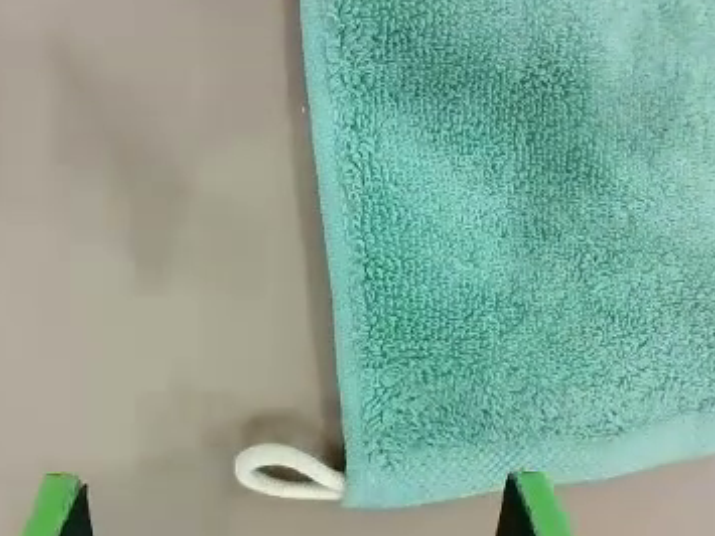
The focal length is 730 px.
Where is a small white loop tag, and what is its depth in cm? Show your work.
Location: (289, 472)
Endpoints: (233, 465), (343, 479)
Size in pixels = √((343 − 233)² + (479 − 465)²) = 111 px
True size ≈ 3.2 cm
Depth = focal length × true size / size in pixels = 730 × 3.2 / 111 = 21.0 cm
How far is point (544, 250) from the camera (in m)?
0.182
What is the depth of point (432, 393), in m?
0.195
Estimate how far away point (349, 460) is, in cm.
20.0
